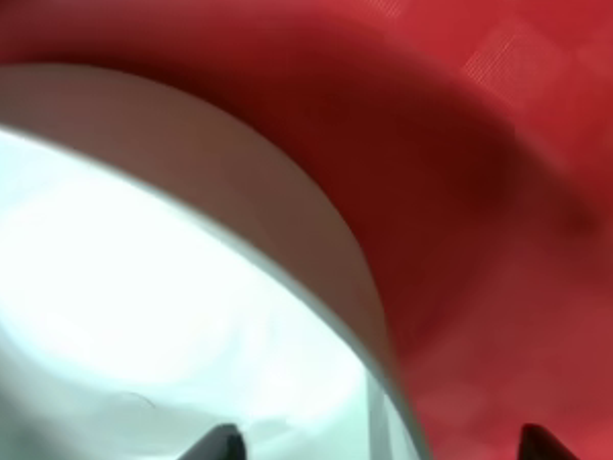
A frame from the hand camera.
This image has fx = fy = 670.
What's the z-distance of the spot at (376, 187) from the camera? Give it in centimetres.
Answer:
11.5 centimetres
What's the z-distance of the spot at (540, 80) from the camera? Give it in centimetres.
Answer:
10.1 centimetres
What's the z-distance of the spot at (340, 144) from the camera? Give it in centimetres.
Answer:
11.2 centimetres
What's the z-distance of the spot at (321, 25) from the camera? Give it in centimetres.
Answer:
10.2 centimetres
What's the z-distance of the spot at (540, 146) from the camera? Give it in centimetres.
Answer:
10.7 centimetres
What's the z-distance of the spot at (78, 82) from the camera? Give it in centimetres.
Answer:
9.6 centimetres
